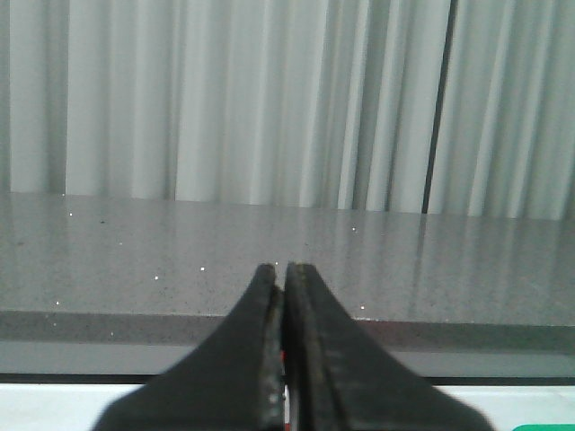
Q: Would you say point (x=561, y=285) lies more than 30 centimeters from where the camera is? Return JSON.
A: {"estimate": true}
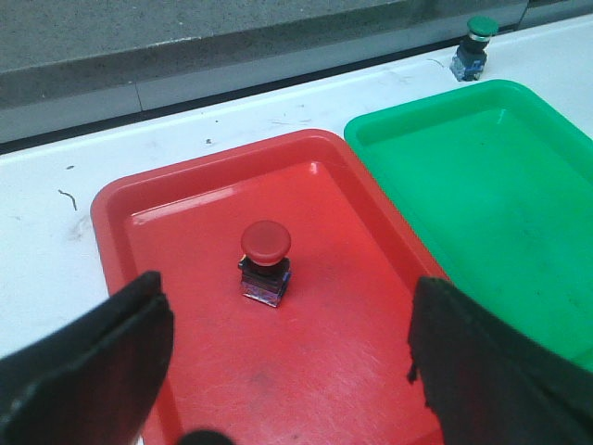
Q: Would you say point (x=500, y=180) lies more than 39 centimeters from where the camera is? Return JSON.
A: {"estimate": true}
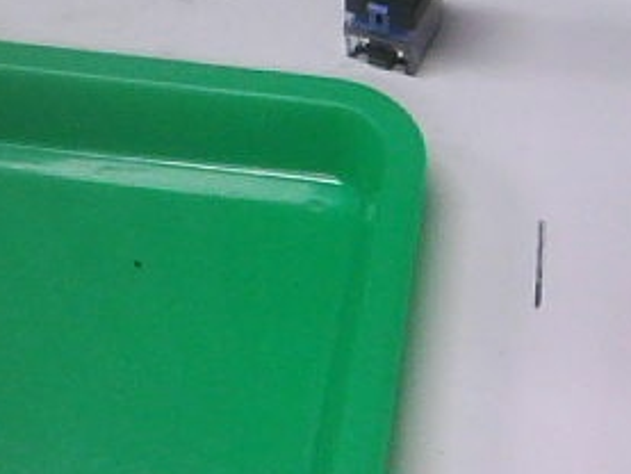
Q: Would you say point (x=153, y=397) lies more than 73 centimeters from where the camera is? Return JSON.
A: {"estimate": false}
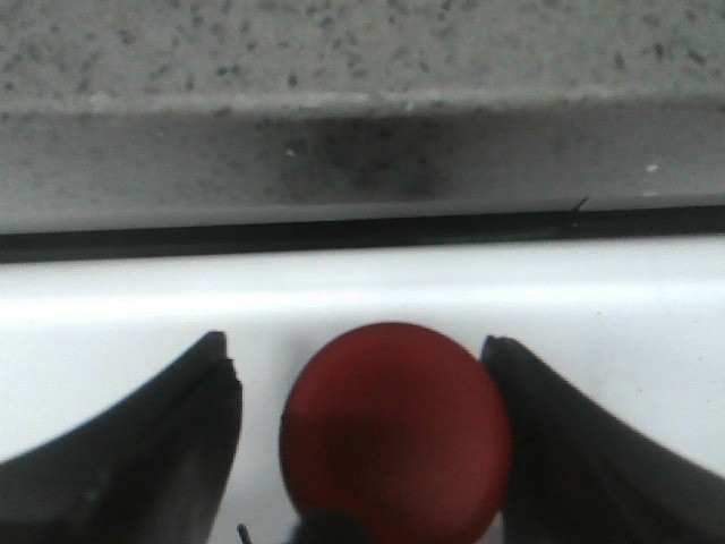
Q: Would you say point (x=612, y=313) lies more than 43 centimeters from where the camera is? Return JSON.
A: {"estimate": false}
